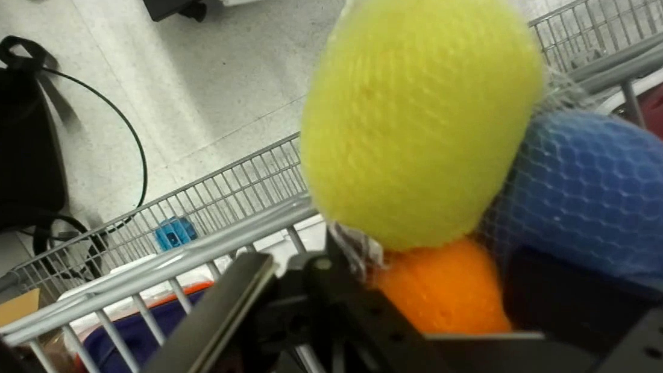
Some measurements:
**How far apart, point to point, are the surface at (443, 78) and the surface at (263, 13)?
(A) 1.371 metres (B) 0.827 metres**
(B) 0.827 metres

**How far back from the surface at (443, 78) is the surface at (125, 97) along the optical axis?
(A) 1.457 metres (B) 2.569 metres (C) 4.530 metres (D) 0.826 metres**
(D) 0.826 metres

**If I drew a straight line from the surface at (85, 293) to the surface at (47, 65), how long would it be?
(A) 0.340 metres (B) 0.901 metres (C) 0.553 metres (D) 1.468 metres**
(B) 0.901 metres

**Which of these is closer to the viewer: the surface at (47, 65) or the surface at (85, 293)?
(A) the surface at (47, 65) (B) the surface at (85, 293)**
(B) the surface at (85, 293)

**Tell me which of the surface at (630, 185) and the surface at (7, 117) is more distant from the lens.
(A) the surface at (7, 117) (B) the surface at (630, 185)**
(A) the surface at (7, 117)

